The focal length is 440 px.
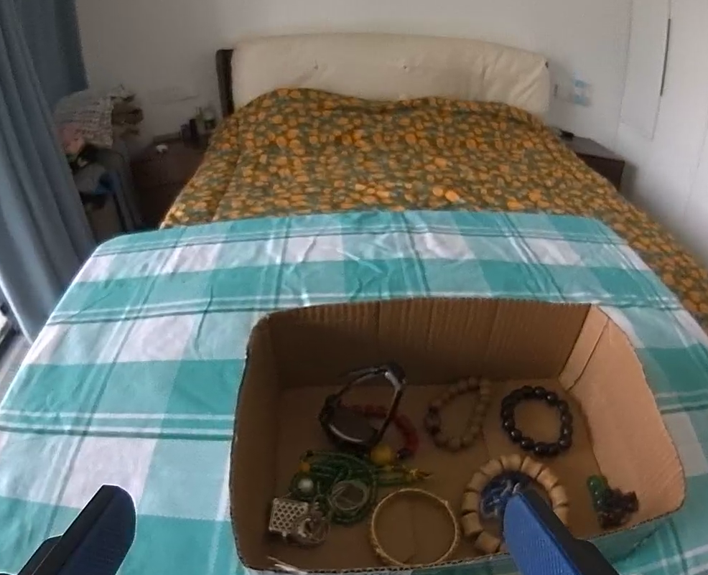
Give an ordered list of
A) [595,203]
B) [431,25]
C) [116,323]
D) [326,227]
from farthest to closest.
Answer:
[431,25] → [595,203] → [326,227] → [116,323]

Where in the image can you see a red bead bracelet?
[404,429]

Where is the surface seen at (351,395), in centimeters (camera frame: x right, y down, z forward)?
(-0.2, 9.4, 37.7)

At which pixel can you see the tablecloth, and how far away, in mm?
(149, 393), 383 mm

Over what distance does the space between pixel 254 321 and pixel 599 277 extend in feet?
1.53

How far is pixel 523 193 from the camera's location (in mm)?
1526

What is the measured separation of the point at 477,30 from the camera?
2077 millimetres

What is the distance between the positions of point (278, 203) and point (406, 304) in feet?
3.84

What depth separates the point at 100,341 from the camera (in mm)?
448

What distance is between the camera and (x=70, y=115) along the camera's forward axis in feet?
5.85

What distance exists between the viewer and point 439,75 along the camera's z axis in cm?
206.6

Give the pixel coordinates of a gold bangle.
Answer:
(413, 526)

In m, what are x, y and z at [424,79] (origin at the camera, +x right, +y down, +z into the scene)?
(0.369, -1.070, 2.069)

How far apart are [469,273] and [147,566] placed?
0.47m

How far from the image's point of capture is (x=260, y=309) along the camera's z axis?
0.49 meters

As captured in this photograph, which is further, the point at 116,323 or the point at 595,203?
the point at 595,203

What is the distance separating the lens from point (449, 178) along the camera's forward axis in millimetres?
1613

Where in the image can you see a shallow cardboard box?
[436, 336]

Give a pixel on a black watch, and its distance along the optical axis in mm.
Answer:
(365, 397), 378 mm

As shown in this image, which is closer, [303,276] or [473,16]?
[303,276]

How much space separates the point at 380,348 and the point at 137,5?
2458mm

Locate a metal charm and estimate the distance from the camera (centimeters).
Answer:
(293,519), 26.5 centimeters

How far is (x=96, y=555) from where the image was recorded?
0.07 meters
